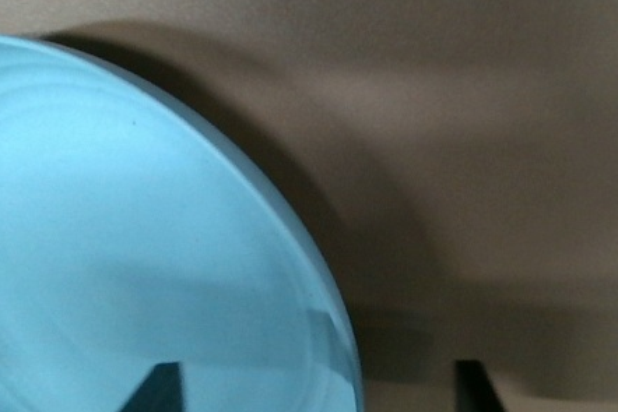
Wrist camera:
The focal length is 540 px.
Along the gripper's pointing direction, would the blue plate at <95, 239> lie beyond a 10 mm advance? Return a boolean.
true
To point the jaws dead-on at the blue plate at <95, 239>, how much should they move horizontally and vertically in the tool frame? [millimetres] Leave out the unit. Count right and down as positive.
(-81, -35)
